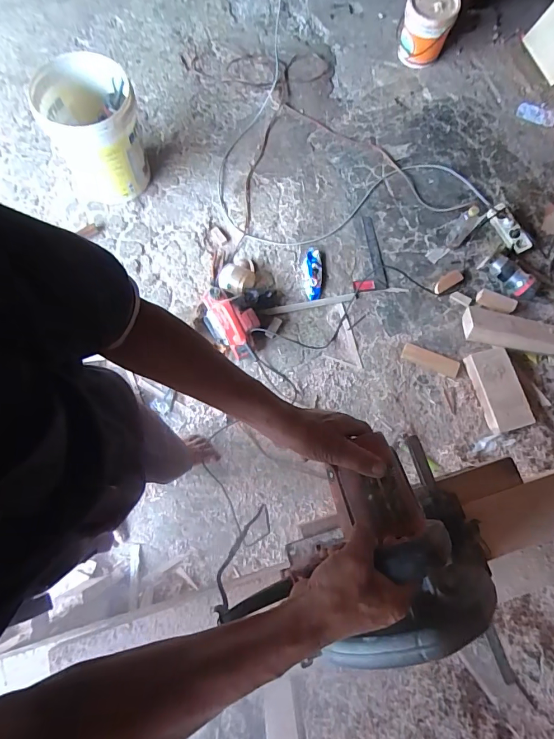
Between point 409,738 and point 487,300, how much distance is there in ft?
4.109

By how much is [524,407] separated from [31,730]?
1.398 metres

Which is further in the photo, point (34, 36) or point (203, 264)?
point (34, 36)

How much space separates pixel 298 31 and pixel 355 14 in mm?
244

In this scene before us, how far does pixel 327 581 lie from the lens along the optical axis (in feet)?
1.162

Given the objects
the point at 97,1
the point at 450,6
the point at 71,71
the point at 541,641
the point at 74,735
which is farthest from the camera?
the point at 97,1

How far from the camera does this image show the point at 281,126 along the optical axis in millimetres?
1580

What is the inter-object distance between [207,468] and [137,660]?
0.962 m

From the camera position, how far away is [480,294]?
142.9cm

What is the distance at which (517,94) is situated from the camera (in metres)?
1.635

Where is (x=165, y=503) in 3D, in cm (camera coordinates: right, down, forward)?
(-35.1, 42.0, 127.6)

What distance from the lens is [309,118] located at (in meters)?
1.614

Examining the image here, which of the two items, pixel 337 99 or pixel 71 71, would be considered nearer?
pixel 71 71

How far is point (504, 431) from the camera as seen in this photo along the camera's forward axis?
1288 mm

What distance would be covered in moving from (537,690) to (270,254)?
140.8cm

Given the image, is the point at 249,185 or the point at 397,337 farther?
the point at 249,185

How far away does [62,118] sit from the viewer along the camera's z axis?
1.342 meters

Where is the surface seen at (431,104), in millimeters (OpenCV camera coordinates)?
(624, -1073, 1642)

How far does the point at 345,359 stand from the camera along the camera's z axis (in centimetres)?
138.0

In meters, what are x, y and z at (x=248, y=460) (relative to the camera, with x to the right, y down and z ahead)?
(-0.092, 0.295, 1.315)

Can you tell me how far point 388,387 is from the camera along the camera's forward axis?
1.357m

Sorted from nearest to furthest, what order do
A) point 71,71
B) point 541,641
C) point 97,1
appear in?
point 541,641
point 71,71
point 97,1

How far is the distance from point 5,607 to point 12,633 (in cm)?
70.9
